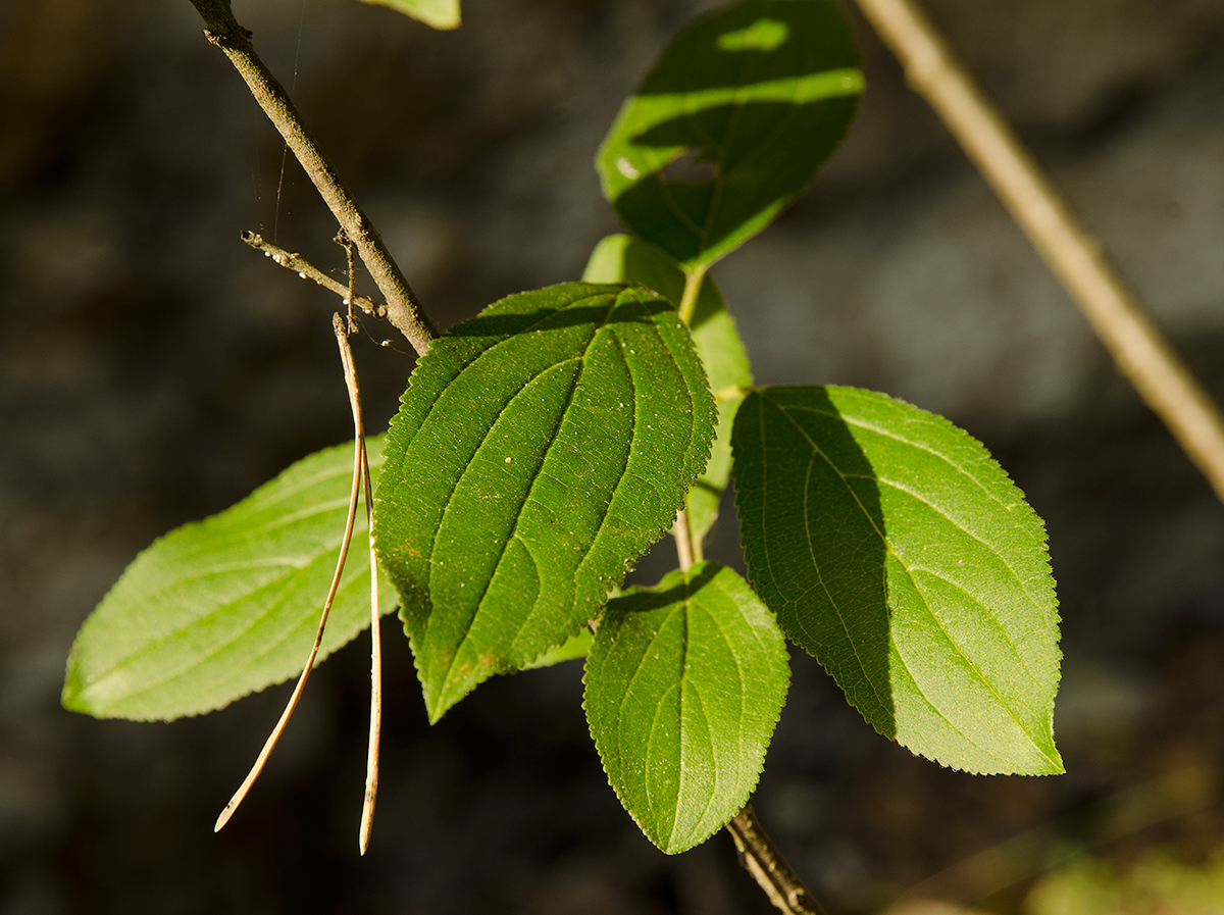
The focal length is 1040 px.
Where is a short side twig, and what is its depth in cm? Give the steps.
Position in the image: (312, 273)
Edges: (243, 233), (386, 315)
Size in the image = sqrt((386 - 243)**2 + (315 - 233)**2) = 165 px
Actual size ~ 1.9 cm
Depth = focal length * actual size / size in the image = 1040 * 1.9 / 165 = 12.0 cm
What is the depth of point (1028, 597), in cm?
13.1
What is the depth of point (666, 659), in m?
0.14
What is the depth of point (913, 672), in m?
0.13
